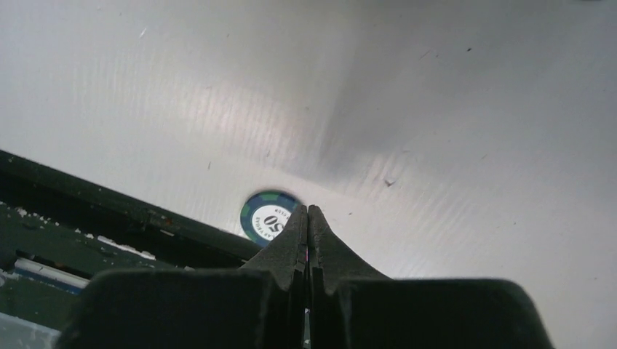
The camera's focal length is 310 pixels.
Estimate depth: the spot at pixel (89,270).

221 millimetres

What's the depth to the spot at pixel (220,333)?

29 millimetres

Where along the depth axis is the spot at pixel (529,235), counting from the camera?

169 millimetres

